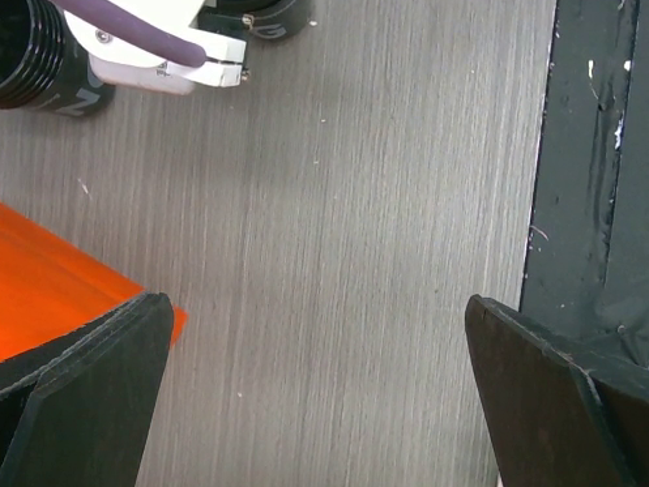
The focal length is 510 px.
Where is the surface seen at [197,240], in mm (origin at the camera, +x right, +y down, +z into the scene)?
(-107, -2, 435)

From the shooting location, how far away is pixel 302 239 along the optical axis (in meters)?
0.425

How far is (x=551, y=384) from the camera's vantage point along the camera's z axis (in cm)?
9.5

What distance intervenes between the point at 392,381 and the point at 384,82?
0.798 ft

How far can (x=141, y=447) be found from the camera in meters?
0.127

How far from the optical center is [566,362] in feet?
0.303

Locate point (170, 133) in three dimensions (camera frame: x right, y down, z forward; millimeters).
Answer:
(-131, -93, 437)

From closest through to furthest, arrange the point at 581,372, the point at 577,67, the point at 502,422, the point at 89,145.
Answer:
the point at 581,372 < the point at 502,422 < the point at 577,67 < the point at 89,145

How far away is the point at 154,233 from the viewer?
1.442 feet

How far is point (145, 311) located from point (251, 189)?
1.005 feet

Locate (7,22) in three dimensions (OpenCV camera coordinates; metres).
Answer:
(-0.231, -0.161, 0.372)

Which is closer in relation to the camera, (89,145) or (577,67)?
(577,67)

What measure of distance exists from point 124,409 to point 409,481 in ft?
1.174

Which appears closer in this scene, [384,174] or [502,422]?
[502,422]

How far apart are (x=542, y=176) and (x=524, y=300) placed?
99mm

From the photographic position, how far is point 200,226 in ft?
1.426

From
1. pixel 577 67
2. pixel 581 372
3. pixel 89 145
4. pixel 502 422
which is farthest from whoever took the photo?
pixel 89 145

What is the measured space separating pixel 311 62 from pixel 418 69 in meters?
0.088

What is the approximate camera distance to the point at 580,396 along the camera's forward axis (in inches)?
3.32

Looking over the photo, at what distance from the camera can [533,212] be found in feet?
1.323

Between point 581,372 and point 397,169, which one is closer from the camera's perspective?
point 581,372

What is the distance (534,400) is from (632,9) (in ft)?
1.344

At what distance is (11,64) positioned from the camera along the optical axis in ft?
1.280
